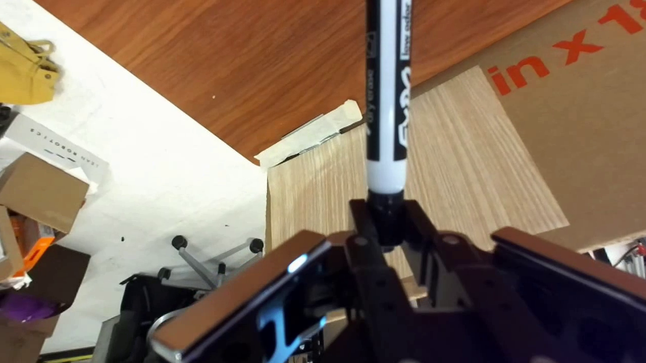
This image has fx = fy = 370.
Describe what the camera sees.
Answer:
A dark gripper reaches in from the bottom of the view, with a black and white marker upright at its tip. Beyond it are a reddish-brown wood surface, a lighter wood-grain piece and brown cardboard with red printing. On the left, a pale floor holds open cardboard boxes, a yellow fabric item and the wheeled legs of what looks like a chair.
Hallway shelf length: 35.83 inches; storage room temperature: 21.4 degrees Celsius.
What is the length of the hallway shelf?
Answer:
The hallway shelf is 35.83 inches long.
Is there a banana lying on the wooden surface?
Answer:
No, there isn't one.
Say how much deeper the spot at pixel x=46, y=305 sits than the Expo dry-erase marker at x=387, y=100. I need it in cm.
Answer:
148.2 cm.
